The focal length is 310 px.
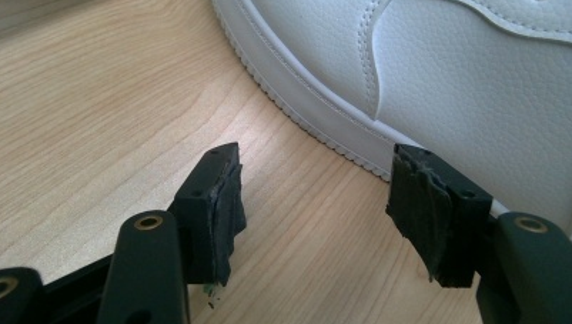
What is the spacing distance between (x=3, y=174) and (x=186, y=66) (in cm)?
8.3

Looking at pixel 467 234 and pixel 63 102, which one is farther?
pixel 63 102

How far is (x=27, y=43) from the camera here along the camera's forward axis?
5.19 inches

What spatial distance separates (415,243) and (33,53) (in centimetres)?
16.6

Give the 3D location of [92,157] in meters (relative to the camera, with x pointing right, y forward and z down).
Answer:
(-0.077, 0.122, -0.002)

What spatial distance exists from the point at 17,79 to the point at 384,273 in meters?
0.174

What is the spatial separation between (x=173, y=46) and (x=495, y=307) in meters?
0.156

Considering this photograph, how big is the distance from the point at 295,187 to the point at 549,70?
9.6cm

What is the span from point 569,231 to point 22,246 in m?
0.189

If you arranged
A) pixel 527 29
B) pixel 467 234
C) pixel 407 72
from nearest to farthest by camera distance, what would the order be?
pixel 467 234
pixel 527 29
pixel 407 72

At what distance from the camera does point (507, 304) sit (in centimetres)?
6.1

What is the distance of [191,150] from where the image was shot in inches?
5.24

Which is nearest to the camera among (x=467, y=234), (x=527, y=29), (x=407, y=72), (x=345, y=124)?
(x=467, y=234)

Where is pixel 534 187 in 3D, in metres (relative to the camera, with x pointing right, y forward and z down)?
(0.086, 0.106, 0.009)

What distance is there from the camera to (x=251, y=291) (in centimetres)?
11.9

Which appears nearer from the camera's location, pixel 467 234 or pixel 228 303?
pixel 467 234

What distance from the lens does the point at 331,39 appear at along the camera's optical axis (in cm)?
11.7

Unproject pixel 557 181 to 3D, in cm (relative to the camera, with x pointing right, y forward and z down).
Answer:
(8.9, 10.1, 0.7)

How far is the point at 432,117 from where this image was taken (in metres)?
0.114

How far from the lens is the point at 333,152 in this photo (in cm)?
15.0

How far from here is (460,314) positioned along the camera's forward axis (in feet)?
0.448

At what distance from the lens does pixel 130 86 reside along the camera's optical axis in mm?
136
